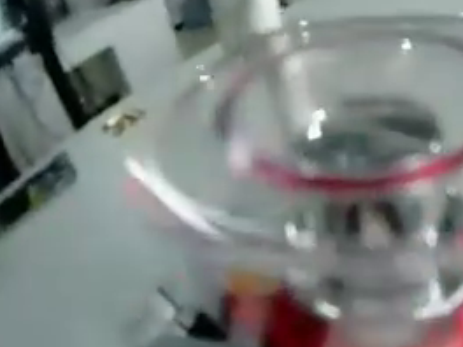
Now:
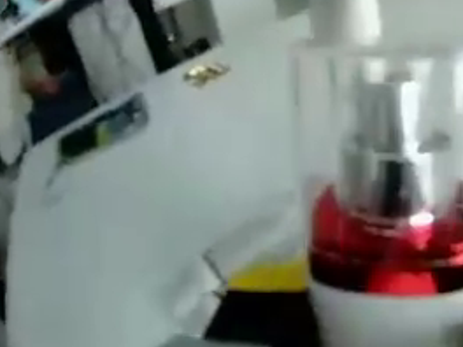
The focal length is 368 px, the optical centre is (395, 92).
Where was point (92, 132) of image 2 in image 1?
[24, 194]
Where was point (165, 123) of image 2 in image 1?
[92, 174]
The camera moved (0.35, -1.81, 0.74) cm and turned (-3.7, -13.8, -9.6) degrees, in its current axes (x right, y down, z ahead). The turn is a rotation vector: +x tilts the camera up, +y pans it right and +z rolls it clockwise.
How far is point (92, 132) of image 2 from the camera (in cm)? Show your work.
Same point in image 1: (24, 194)
Lens distortion: too large to triangulate
Depth ≈ 36.2 cm
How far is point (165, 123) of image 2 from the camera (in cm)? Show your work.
Same point in image 1: (92, 174)
Lens distortion: too large to triangulate
Depth ≈ 37.3 cm
